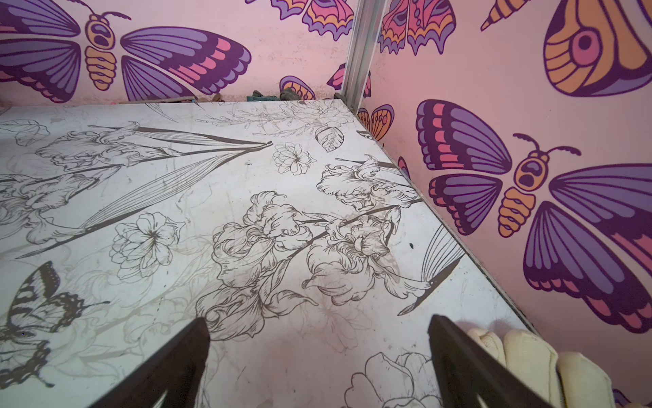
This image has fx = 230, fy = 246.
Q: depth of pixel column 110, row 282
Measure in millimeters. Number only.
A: 175
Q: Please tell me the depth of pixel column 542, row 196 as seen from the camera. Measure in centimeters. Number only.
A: 22.3
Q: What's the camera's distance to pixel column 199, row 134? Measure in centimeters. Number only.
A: 31.0
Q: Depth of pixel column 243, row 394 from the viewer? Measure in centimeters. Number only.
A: 14.3
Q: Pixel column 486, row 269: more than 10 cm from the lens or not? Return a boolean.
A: true
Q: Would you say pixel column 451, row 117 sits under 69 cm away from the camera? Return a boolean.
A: true
